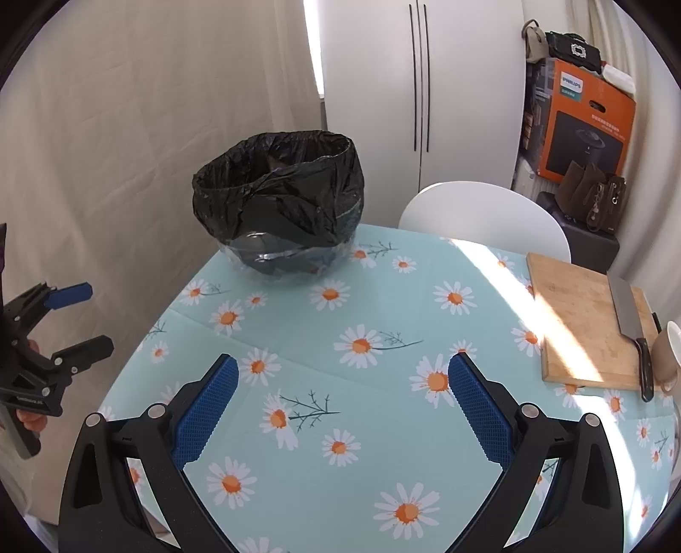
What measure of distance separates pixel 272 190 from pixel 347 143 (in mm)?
158

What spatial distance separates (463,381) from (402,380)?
0.660 ft

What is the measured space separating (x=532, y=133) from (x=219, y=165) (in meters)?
1.223

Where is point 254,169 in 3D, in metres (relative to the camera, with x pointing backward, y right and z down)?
(-0.438, -0.158, -0.211)

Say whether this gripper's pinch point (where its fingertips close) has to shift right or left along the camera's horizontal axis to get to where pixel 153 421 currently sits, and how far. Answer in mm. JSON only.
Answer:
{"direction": "left", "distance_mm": 58}

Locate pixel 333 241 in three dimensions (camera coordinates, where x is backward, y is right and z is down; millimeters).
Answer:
(-338, -8, -53)

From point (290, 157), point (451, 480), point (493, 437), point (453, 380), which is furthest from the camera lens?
point (290, 157)

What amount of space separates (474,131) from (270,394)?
130.8 cm

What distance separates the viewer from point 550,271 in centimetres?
34.8

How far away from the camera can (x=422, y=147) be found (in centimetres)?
113.9

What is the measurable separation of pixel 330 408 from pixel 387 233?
13.08 inches

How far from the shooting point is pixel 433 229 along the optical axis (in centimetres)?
51.4

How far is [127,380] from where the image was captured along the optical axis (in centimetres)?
28.9

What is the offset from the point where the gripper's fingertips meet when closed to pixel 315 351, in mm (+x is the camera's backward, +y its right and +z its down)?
(-190, -32, 49)

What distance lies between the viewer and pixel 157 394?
0.278 m

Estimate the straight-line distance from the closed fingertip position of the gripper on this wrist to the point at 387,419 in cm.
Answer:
17.0

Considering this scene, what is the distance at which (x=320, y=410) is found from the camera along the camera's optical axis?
26.4 cm

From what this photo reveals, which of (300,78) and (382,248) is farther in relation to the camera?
(300,78)

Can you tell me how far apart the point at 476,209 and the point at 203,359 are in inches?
22.28

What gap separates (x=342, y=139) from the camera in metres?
0.360

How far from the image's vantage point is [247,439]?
241 mm

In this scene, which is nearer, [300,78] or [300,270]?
[300,270]

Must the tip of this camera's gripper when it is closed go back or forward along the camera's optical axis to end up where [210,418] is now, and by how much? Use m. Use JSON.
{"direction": "back", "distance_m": 0.050}

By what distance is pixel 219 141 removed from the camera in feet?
2.092

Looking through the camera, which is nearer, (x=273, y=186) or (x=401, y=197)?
(x=273, y=186)

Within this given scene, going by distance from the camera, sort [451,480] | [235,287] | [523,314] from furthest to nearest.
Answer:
[235,287] → [523,314] → [451,480]

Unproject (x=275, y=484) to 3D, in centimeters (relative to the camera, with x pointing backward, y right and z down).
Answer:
(-20.4, -6.6, 20.7)
